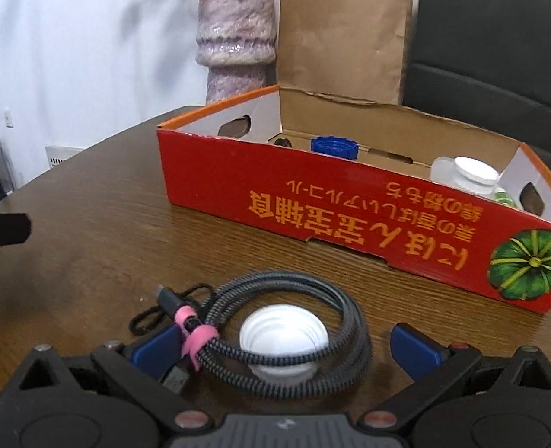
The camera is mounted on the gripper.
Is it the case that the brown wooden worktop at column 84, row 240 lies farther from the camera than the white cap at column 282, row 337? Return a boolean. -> True
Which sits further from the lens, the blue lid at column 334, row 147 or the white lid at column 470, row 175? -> blue lid
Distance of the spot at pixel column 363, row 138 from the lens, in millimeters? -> 398
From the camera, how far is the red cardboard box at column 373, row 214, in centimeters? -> 19.4
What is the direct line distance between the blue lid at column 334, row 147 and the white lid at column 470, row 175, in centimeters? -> 17.8
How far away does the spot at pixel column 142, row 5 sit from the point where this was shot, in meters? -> 0.578
